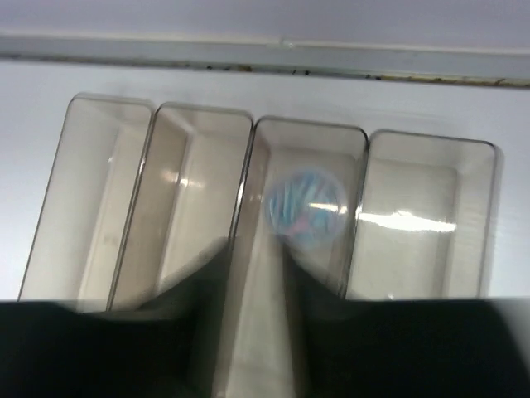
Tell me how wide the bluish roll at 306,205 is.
Approximately 5.4 centimeters.

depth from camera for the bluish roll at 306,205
Approximately 22.0 centimeters.

